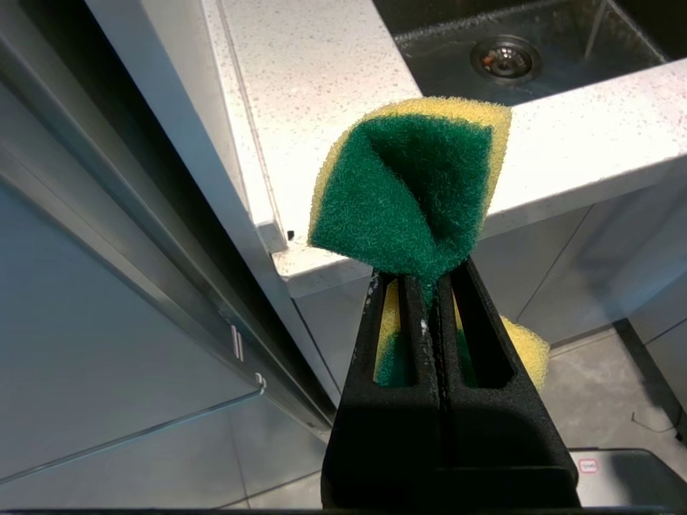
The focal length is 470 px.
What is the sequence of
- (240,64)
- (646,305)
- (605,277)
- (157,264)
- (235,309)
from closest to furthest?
(157,264), (235,309), (240,64), (605,277), (646,305)

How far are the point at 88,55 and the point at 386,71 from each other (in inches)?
11.42

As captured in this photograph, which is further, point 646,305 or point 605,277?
point 646,305

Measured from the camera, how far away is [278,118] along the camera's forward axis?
16.34 inches

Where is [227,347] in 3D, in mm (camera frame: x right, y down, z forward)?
(-89, 70, 369)

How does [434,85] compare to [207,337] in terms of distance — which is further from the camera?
[434,85]

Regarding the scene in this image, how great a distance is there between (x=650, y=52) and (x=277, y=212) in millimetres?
731

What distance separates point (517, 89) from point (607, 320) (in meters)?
0.564

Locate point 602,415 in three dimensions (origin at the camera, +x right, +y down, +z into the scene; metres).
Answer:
(0.574, 0.352, 0.977)

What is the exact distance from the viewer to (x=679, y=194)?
1.591 feet

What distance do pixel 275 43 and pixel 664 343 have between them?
1.012 m

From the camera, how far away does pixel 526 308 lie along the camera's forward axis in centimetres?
69.1

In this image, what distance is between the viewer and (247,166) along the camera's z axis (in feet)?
1.088

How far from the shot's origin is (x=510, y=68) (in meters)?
0.756

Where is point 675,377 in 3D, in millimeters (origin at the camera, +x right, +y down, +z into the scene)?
(740, 268, 968)

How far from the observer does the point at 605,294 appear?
76.8 cm

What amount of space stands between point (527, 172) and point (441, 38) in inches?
20.57

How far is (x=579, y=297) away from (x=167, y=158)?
69.2 cm

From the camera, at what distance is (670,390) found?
991 mm

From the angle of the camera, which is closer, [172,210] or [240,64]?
[172,210]

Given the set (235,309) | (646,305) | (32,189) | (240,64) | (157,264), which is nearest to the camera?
(32,189)

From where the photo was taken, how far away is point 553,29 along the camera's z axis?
2.558ft

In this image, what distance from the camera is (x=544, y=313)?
0.754 meters
